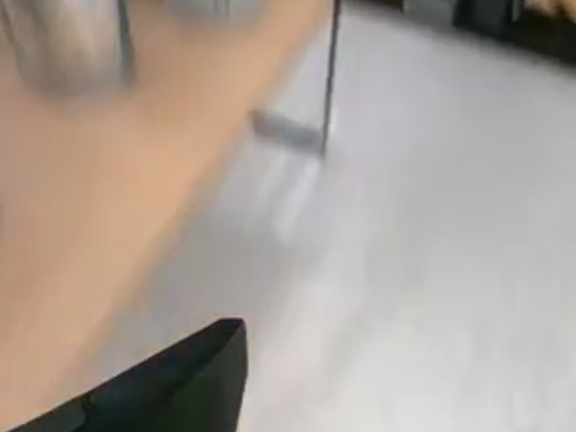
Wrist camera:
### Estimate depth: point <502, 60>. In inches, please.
23.6 in

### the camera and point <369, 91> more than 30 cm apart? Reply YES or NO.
YES

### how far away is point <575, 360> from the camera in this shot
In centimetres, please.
39.9 cm

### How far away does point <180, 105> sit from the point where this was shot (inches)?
12.4 in

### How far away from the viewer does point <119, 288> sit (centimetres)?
25.0 cm

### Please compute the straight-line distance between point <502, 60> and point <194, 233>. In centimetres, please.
34.8 cm

